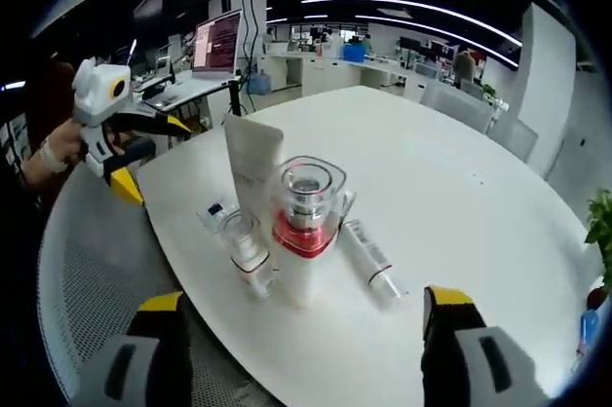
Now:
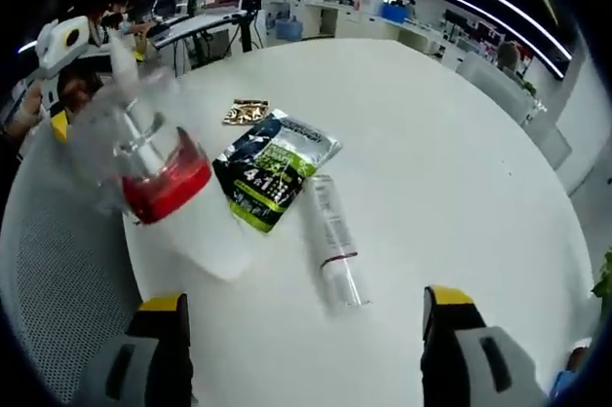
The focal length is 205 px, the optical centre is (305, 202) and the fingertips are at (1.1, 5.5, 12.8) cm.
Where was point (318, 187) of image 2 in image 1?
[354, 229]
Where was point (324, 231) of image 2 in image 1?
[366, 256]
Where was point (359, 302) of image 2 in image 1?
[399, 296]
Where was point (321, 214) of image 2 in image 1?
[361, 246]
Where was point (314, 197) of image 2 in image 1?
[353, 235]
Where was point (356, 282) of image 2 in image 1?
[395, 285]
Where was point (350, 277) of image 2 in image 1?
[390, 282]
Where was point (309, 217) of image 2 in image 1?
[351, 250]
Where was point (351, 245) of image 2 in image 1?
[386, 262]
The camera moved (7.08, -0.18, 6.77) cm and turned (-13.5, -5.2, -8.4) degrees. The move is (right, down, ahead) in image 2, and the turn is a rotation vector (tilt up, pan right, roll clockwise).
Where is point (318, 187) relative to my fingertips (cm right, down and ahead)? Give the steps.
Same point in image 1: (354, 229)
Lens distortion: small
With the camera's turn undone = (354, 229) rotated by (13.5, 5.2, 8.4) degrees = (373, 189)
Shift in x = 373 − 318 = 55 px
Pixels from centre = 373 − 305 = 68 px
Depth = (focal length × move right − pixels from centre × move ahead) ÷ shift = (205 × 7.08 − 68 × 6.77) ÷ 55 = (1451.4 − 460.36) ÷ 55 = 991.04 ÷ 55 = 18.0 cm
Right of the camera = (x − centre x) × depth ÷ focal length = (318 − 305) × 18.0 ÷ 205 = 1.1 cm
Down from the camera = (y − centre y) × depth ÷ focal length = (187 − 202) × 18.0 ÷ 205 = -1.3 cm
From the fingertips = (right, down, depth) − fingertips = (1.1, -1.3, 18.0) − (1.1, 5.5, 12.8) = (0.0, -6.8, 5.2) cm
Is that point where the fingertips would close? no
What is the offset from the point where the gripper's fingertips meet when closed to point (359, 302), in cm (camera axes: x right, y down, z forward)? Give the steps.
Same point in image 1: (399, 296)
Lens distortion: too large to triangulate
Estimated depth ≈ 13.5 cm
Right of the camera ≈ 3.9 cm
Down from the camera ≈ 7.4 cm
From the fingertips = (right, down, depth) − fingertips = (3.9, 7.4, 13.5) − (1.1, 5.5, 12.8) = (2.8, 1.9, 0.7) cm
Is that point where the fingertips would close? no
